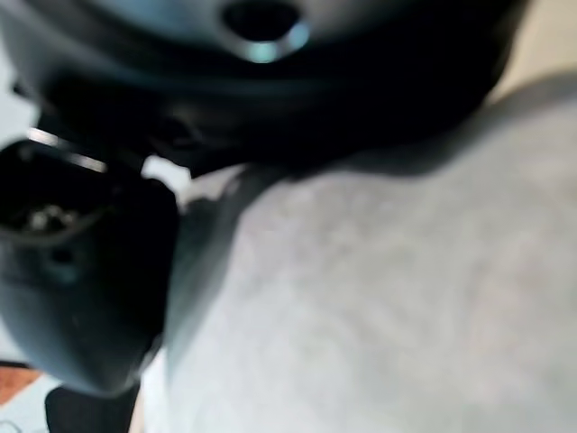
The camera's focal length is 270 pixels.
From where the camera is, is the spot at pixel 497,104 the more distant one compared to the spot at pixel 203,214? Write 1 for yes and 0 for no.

0

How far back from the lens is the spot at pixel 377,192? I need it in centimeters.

6.5

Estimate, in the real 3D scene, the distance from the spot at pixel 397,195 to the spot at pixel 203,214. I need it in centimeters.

5.4

